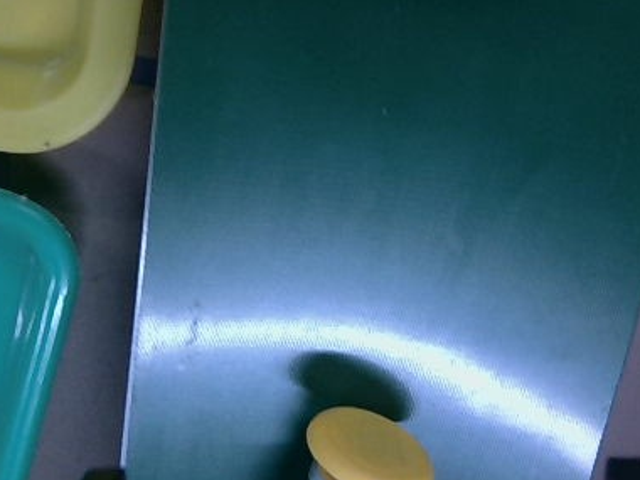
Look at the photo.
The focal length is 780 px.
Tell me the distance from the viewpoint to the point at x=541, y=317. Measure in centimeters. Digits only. 23.8
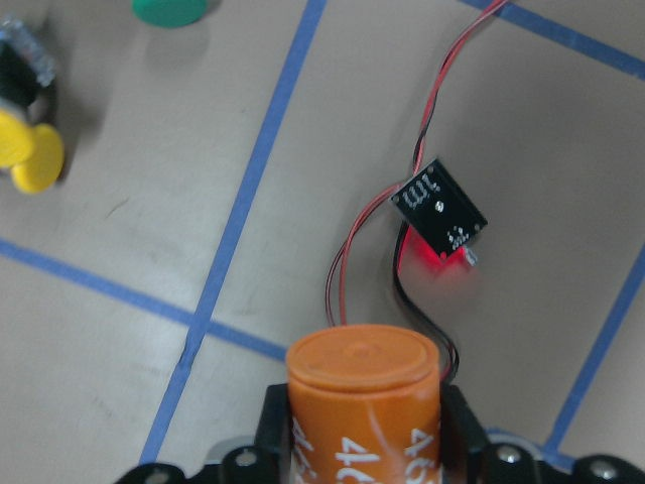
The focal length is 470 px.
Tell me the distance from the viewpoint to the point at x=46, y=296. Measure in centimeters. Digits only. 28.6
